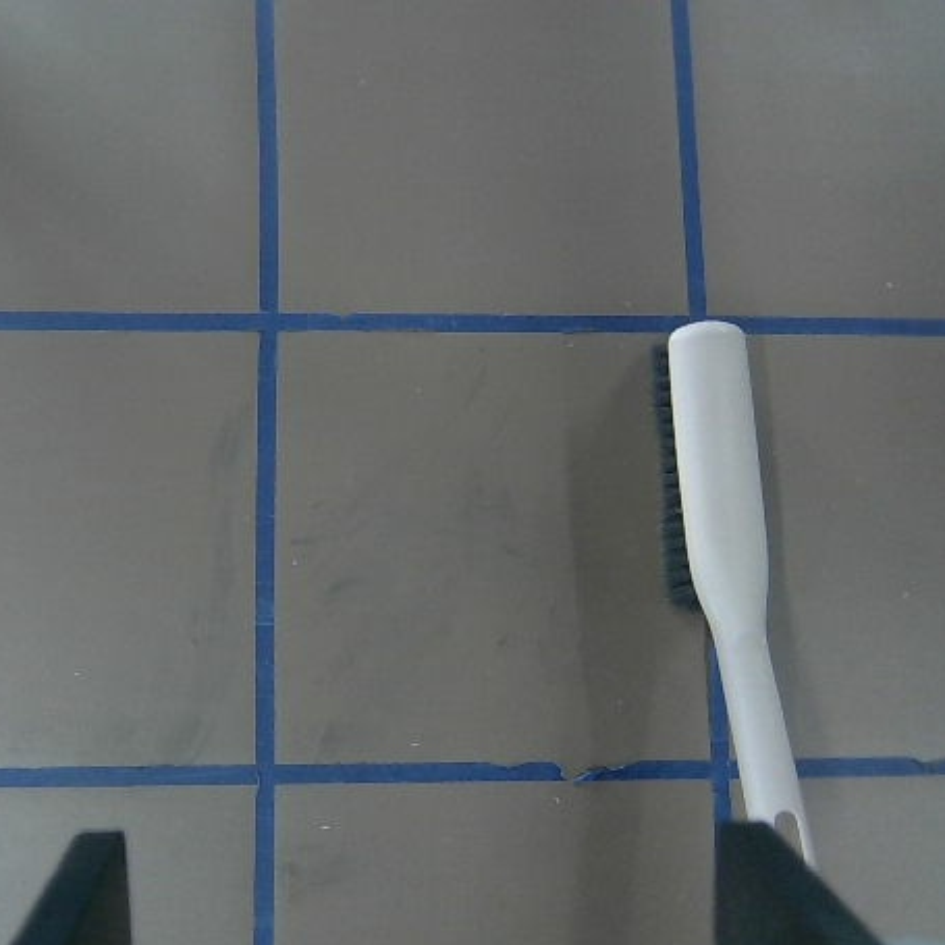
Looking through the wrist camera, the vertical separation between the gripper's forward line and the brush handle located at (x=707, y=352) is 101 mm up.
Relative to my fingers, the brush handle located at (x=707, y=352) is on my right.
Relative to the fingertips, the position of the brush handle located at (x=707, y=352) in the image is higher.
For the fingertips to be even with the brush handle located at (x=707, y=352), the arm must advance 325 mm.
